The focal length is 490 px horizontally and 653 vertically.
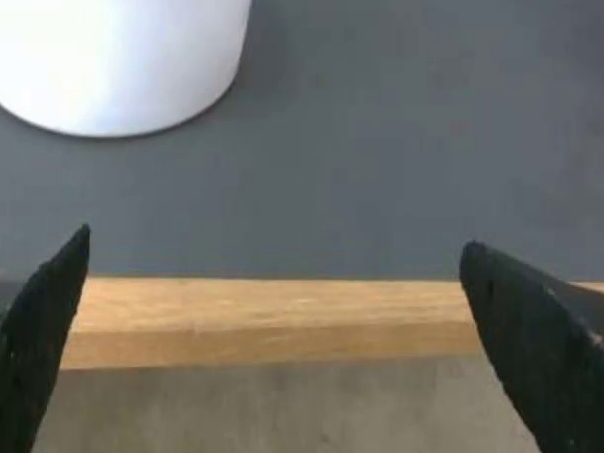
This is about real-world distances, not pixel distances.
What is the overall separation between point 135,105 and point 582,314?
0.241 metres

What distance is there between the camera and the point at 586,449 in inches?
3.62

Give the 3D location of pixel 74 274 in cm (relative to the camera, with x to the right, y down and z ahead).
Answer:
(-5.6, 0.9, 11.1)

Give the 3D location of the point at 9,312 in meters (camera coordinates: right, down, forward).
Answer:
(-0.055, 0.012, 0.082)

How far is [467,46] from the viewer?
1.518 feet

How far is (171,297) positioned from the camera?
22.4 centimetres

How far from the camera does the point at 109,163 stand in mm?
273

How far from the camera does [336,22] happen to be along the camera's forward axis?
449 millimetres

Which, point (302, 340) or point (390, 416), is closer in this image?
point (302, 340)

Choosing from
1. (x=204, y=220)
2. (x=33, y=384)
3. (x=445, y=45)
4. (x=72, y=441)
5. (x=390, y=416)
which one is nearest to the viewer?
(x=33, y=384)

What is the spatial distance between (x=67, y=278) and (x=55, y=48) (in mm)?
173

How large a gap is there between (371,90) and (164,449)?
2.657 feet

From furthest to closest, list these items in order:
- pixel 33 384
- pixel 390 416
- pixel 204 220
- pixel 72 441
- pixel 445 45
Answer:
pixel 390 416
pixel 72 441
pixel 445 45
pixel 204 220
pixel 33 384

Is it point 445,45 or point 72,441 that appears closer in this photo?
point 445,45

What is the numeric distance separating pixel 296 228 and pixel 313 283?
32 mm

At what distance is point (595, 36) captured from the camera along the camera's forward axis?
0.528 meters

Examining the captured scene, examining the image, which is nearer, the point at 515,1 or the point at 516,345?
the point at 516,345

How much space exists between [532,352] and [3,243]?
0.228m

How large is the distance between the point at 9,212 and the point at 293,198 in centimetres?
15.6

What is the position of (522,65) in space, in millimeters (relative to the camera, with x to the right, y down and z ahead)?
(190, -105, 454)

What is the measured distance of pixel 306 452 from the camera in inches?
40.74

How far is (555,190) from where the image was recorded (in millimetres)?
342

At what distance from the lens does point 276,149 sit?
313 millimetres
